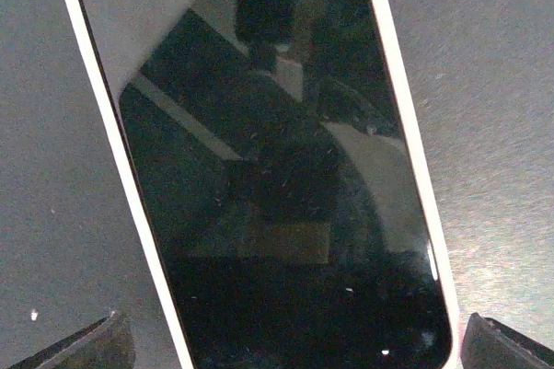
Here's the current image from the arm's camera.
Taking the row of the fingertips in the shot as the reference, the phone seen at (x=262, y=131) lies above it.
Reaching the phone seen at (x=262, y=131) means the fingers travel 1.0 cm left, 4.9 cm up and 2.5 cm forward.
